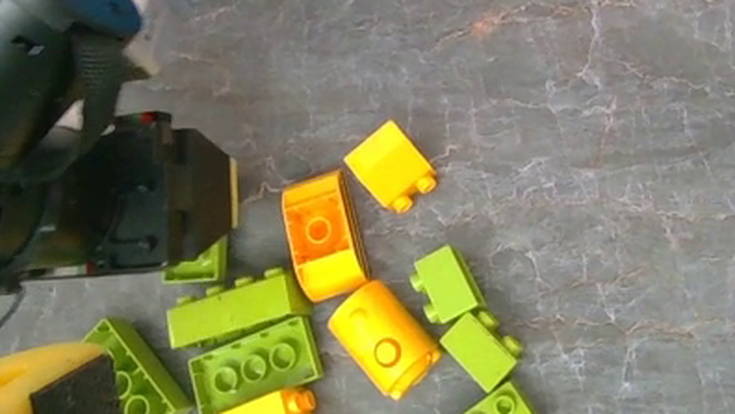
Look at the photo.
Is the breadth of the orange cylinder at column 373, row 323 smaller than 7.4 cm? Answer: Yes
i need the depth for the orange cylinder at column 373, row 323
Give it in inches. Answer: About 13.4 in.
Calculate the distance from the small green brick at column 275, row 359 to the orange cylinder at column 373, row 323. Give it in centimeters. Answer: I'd say 6.2 cm.
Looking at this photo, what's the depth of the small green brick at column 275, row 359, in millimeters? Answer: 364 mm, roughly.
